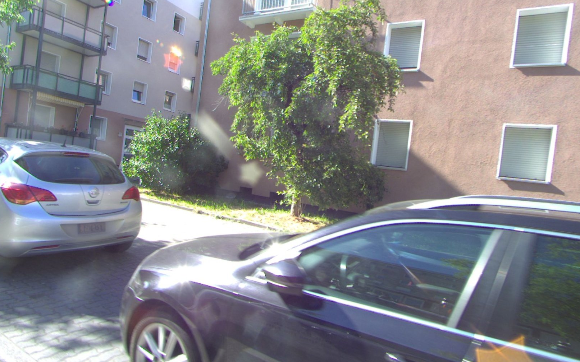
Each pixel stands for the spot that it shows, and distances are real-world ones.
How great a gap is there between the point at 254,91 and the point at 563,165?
801cm

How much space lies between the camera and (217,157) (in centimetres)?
1378

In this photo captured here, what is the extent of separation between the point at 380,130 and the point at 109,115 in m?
18.8

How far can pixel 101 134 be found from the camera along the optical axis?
22788mm

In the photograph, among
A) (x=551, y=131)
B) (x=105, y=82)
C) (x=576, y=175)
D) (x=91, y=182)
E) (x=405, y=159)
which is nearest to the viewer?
(x=91, y=182)

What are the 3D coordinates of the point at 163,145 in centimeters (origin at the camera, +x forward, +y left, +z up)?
(1156, 410, 111)

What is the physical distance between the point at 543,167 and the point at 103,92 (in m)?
23.5

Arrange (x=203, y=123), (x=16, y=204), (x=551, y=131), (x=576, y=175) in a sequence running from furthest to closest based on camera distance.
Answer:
(x=203, y=123) > (x=551, y=131) > (x=576, y=175) > (x=16, y=204)

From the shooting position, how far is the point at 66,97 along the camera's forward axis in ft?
61.6

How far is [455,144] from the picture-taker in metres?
9.43

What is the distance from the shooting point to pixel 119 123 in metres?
23.4

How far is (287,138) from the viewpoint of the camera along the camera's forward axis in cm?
948

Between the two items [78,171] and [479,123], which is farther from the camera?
[479,123]

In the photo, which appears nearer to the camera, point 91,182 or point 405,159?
point 91,182

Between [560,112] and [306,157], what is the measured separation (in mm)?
6085

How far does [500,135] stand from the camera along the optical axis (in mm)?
8906

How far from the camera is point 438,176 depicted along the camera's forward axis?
31.5ft

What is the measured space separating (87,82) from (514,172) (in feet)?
73.4

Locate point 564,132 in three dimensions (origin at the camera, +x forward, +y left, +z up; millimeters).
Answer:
(8243, -6418, 1092)

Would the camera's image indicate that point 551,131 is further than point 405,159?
No

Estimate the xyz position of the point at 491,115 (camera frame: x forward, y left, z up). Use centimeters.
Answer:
(901, -515, 160)

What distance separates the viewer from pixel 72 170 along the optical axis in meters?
4.27

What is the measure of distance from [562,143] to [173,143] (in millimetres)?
10724
